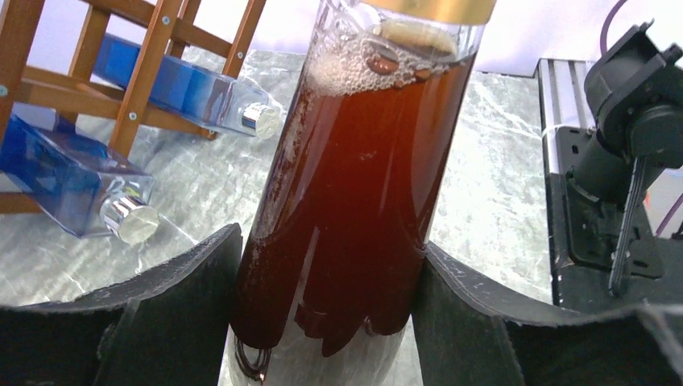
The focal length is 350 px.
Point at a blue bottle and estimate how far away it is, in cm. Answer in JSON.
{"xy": [88, 188], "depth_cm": 27.6}
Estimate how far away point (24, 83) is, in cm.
28.8
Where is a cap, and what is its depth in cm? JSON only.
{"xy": [129, 216], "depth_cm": 27.2}
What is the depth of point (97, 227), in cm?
28.1
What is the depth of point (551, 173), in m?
0.381
